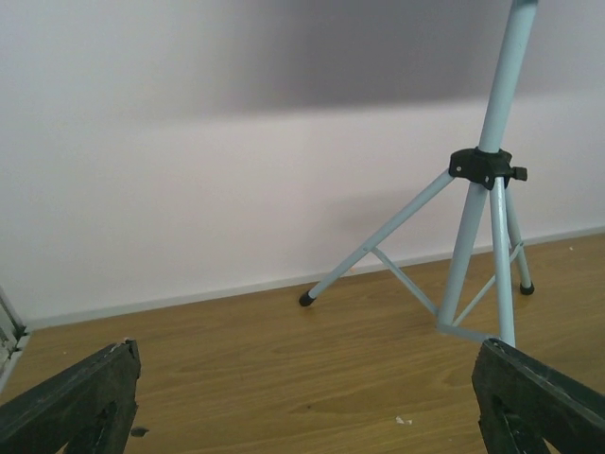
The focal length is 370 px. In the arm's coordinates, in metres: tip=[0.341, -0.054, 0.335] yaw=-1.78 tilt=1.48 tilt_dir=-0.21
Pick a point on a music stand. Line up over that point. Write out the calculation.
Music stand: at (484, 165)
Going straight down, the gripper lands: below the picture
Error right in the picture ≈ 0.173 m
Error up in the picture ≈ 0.270 m
Picture right, in the arm's axes = (cos(yaw), sin(yaw)) = (cos(-1.78), sin(-1.78)) = (-0.208, -0.978)
Picture up, in the arm's axes = (-sin(yaw), cos(yaw)) = (0.978, -0.208)
Move = error right × picture right + error up × picture up = 0.173 × (-0.208, -0.978) + 0.270 × (0.978, -0.208) = (0.228, -0.225) m
Goal = tip + move = (0.341, -0.054) + (0.228, -0.225) = (0.569, -0.279) m
Distance to move = √(0.228² + (-0.225)²) = 0.320 m
Lined up before moving (within 0.02 m)? 0.320 ≥ 0.02, so no
